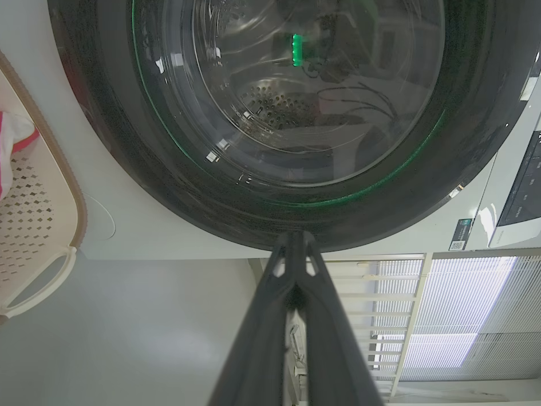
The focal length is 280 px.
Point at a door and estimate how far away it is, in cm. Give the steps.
Pixel: (111, 119)
Edges: (90, 122), (513, 122)
Span in the image = 513 - 90 = 423 px
True span ≈ 48.2 cm
Distance = focal length * true span / span in the image = 280 * 48.2 / 423 = 31.9 cm
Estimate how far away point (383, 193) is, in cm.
36.6
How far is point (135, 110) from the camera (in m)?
0.31
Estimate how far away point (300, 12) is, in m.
0.32
